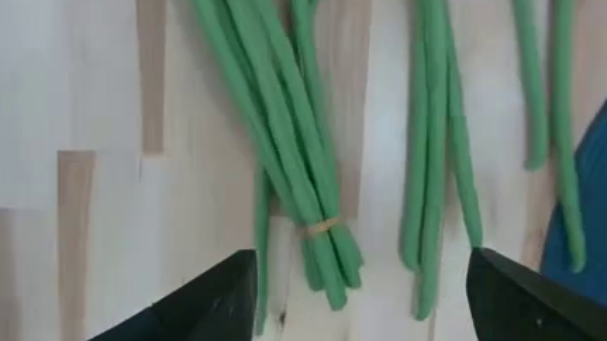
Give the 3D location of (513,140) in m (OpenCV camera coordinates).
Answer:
(0.104, -0.015, 0.224)

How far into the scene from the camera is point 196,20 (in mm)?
201

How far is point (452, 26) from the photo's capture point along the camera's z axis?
0.708ft

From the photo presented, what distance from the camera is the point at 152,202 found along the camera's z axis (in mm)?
205

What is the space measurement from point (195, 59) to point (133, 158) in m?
0.05

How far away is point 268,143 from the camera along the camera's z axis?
0.20m

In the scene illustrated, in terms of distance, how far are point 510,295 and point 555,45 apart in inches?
7.15

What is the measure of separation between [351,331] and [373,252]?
41 mm

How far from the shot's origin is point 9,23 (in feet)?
0.63

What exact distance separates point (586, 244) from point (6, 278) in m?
0.28

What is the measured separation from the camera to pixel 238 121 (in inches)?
8.13

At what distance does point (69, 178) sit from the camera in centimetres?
20.0

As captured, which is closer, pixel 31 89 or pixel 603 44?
pixel 31 89

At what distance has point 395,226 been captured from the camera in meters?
0.22

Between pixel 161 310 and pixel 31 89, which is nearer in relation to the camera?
pixel 161 310

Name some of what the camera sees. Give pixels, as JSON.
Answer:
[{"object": "band", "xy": [323, 226]}]

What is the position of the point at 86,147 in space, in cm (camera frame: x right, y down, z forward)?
(-9.2, -1.0, 20.0)

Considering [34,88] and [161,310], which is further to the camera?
[34,88]
